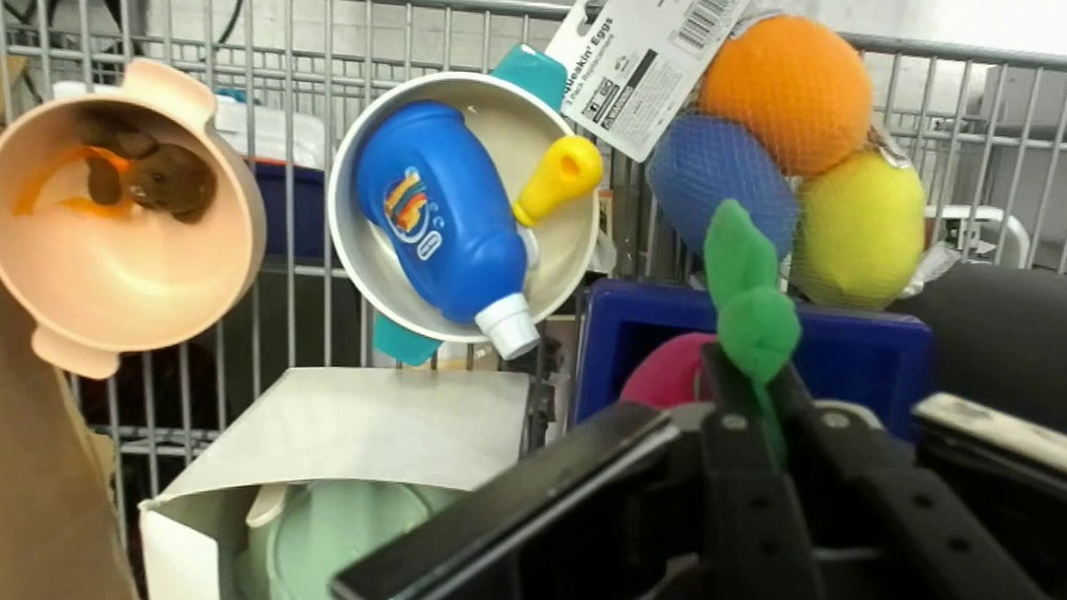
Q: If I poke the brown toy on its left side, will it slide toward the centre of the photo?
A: yes
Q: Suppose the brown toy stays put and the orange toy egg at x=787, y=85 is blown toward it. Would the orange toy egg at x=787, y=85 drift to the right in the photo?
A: no
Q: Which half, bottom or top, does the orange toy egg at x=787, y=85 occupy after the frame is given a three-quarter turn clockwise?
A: top
